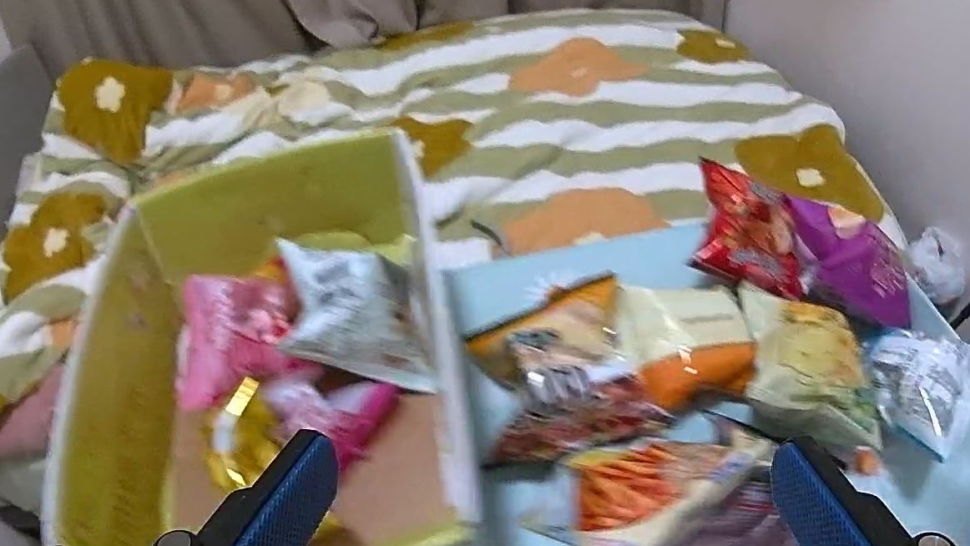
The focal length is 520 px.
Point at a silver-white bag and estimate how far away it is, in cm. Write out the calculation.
Pixel: (360, 313)
Endpoints: (350, 373), (362, 250)
Size in pixels = sqrt((362 - 350)**2 + (373 - 250)**2) = 124 px
Actual size ~ 8.4 cm
Depth = focal length * actual size / size in pixels = 520 * 8.4 / 124 = 35.2 cm
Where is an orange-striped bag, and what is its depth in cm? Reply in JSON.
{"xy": [644, 497], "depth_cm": 24.4}
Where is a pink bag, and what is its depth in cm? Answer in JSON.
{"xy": [234, 330], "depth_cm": 31.4}
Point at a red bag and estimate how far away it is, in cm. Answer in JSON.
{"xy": [752, 234], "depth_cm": 40.7}
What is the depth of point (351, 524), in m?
0.29
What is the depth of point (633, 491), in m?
0.25
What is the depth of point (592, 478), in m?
0.26
